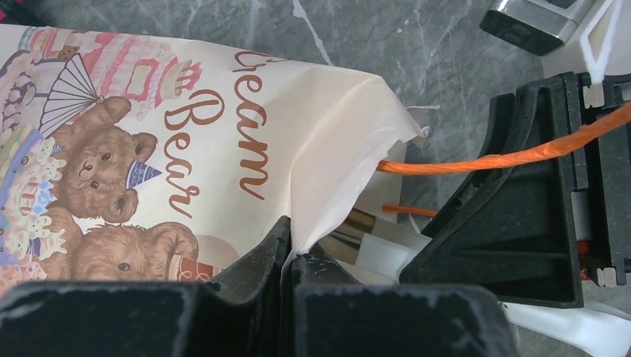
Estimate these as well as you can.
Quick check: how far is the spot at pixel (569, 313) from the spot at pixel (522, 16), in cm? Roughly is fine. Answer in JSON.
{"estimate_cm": 15}
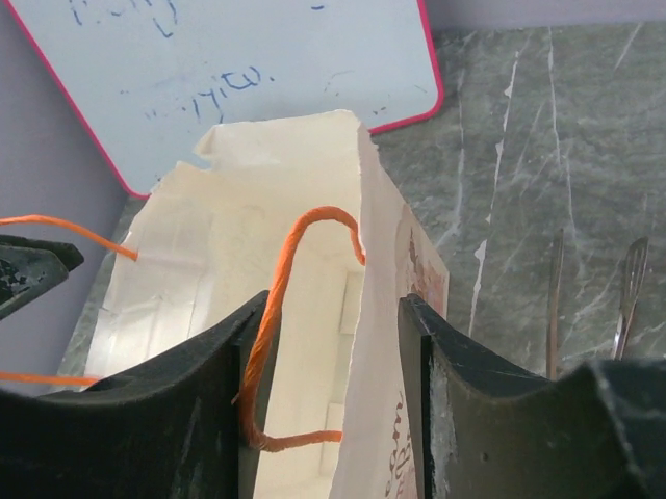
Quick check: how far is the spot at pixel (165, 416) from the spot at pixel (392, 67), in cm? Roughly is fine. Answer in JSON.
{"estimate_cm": 47}
